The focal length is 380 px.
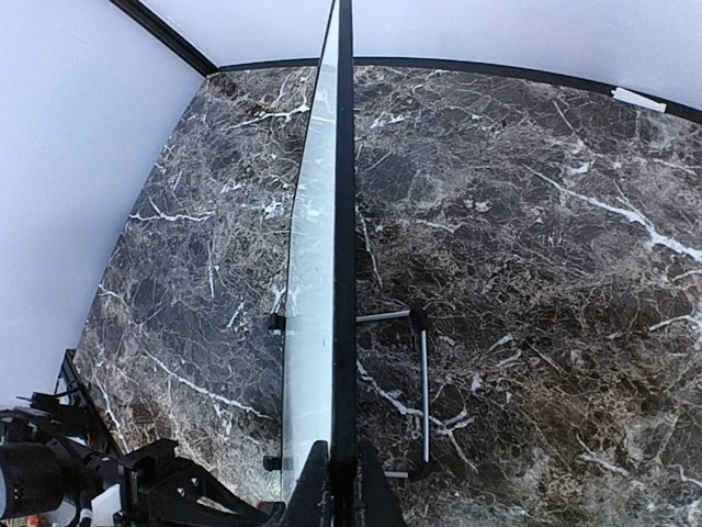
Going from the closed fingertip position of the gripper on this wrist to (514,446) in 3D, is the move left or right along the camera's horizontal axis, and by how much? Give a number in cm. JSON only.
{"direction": "right", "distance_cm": 14.3}

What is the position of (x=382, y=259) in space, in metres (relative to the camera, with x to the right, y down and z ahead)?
(0.041, -0.005, 0.378)

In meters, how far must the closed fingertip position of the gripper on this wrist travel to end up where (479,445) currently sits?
0.239

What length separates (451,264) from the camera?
340 millimetres

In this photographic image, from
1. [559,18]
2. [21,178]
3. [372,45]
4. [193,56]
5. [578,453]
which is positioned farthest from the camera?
[193,56]

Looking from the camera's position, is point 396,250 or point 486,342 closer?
point 486,342

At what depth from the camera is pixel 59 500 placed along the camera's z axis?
18.8cm

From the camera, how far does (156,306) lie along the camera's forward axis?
0.547m

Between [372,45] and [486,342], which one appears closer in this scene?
[486,342]

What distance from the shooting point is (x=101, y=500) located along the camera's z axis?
0.584ft

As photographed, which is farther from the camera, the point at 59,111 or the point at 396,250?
the point at 59,111

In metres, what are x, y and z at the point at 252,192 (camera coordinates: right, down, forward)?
(-0.123, -0.100, 0.507)

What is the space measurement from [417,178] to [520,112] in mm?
136

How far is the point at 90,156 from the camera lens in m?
0.624

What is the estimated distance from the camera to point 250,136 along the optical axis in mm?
555

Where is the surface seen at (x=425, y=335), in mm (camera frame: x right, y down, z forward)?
(74, 63, 324)

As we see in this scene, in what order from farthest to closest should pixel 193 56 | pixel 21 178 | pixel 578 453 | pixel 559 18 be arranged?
pixel 193 56, pixel 21 178, pixel 559 18, pixel 578 453

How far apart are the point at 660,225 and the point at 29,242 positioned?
0.957m

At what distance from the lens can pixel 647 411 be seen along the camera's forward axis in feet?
0.707

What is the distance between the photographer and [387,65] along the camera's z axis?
46.1 centimetres

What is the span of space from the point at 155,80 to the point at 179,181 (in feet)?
0.912

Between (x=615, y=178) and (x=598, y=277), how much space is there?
9.9 cm

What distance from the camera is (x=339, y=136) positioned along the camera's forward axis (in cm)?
11.3

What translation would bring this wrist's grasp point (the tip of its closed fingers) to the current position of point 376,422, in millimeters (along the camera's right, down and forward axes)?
(33, 94, 234)

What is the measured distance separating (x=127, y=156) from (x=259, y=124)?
355 mm

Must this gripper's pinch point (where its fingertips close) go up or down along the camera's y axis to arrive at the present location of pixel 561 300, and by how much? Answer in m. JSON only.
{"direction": "up", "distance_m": 0.022}

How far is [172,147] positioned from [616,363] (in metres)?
0.783
